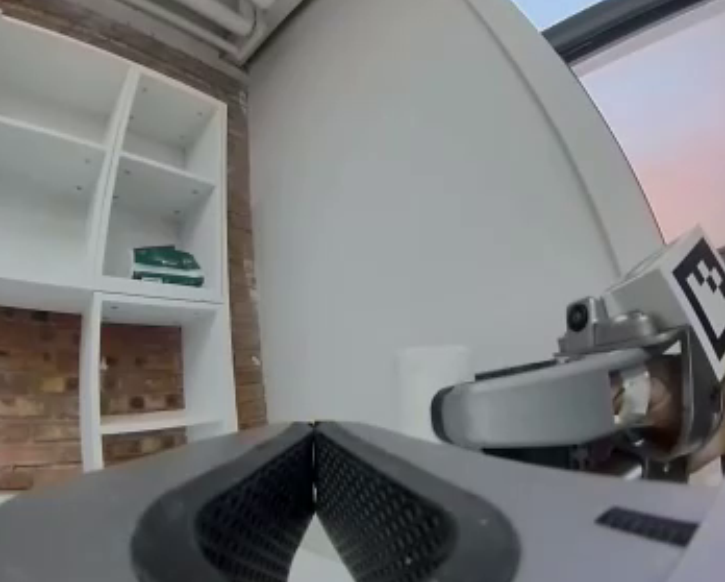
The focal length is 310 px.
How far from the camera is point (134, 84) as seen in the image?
1.990ft

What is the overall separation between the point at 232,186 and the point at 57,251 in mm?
748

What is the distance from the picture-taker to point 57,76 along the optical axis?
1.691 ft

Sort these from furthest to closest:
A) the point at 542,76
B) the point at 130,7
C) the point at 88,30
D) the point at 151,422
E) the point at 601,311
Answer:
1. the point at 130,7
2. the point at 88,30
3. the point at 542,76
4. the point at 151,422
5. the point at 601,311

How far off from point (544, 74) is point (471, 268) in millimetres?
495

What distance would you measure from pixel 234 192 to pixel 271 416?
0.902m

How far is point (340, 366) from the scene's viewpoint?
90.9 cm

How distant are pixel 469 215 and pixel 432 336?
0.299 m

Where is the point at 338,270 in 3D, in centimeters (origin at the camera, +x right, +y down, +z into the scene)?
(-7.1, -6.2, 94.1)

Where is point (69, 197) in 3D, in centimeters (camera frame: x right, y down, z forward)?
(-79.8, -24.6, 61.5)

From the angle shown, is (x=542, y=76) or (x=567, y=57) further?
(x=567, y=57)

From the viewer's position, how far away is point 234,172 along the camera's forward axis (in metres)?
1.221

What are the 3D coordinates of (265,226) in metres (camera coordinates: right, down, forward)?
(-0.376, -0.252, 1.167)

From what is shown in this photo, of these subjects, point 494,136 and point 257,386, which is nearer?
point 494,136

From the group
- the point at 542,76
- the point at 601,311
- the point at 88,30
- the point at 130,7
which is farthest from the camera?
the point at 130,7

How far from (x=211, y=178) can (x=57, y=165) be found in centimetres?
41.8

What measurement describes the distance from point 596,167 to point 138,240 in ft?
3.825

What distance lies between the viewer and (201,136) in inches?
35.16

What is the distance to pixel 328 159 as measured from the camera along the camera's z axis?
3.275 feet

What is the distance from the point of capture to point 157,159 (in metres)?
0.875

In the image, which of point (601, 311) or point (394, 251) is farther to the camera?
point (394, 251)

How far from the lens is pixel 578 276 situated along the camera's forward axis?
1.921 ft

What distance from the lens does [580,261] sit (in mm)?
583
